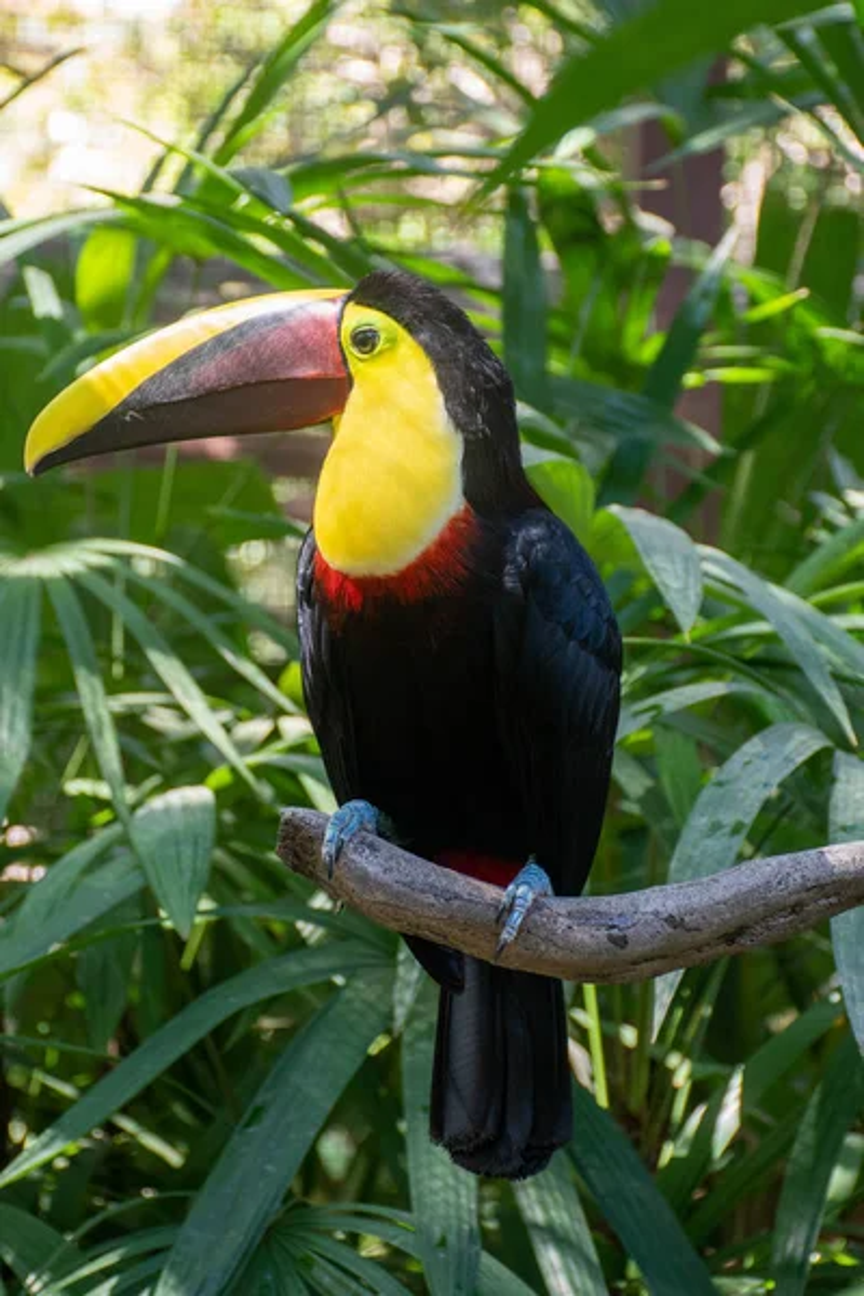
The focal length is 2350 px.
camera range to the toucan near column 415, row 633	43.1in.
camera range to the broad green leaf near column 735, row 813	49.9in.
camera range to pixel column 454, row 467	42.0in.
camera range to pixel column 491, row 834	46.4in.
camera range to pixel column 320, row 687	45.5in.
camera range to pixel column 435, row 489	41.7in.
